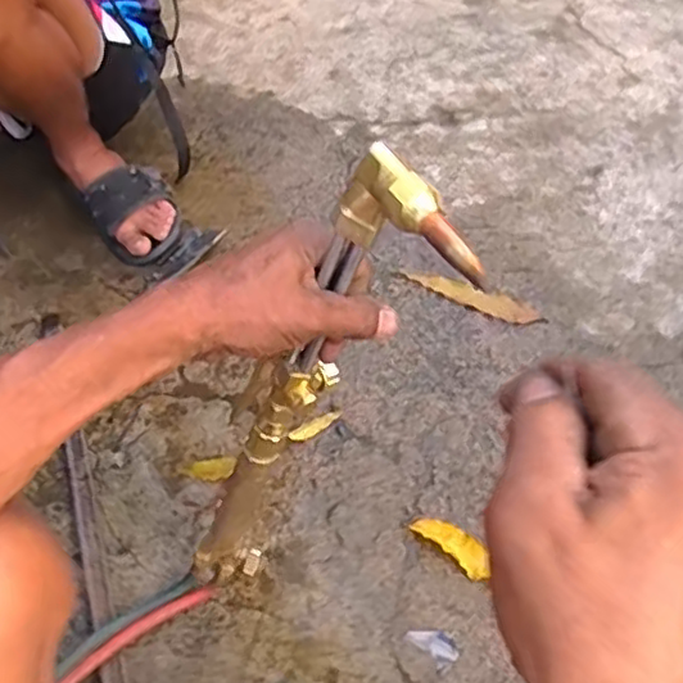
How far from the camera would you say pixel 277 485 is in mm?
763

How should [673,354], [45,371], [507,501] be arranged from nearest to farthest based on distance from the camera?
1. [507,501]
2. [45,371]
3. [673,354]

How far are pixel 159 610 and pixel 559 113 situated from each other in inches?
37.12

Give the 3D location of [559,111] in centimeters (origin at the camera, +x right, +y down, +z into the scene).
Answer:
(35.1, -37.2, 116.8)

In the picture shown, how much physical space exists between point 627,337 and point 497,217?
0.847 feet

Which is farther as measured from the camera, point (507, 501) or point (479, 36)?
point (479, 36)

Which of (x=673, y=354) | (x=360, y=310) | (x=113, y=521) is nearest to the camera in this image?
(x=360, y=310)

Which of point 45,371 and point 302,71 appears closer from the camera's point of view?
point 45,371

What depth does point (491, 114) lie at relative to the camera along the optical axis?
1175 mm

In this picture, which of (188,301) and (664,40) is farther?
(664,40)

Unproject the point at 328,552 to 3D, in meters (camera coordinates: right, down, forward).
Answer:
(-0.013, 0.211, 0.723)

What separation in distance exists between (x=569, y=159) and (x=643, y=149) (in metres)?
0.113

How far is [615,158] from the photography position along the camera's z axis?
3.547 ft

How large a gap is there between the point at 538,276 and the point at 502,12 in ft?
2.243

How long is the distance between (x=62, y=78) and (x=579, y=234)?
0.678 meters

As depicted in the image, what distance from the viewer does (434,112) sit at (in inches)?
47.01

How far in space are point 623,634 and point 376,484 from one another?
0.591 m

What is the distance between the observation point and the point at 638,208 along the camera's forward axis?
101.2 centimetres

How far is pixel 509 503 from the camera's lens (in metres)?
0.214

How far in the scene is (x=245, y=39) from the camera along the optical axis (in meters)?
1.391

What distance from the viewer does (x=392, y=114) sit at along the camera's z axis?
3.931 feet

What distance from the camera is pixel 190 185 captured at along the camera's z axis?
1.123m

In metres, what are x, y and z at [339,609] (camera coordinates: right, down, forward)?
(-0.002, 0.253, 0.685)
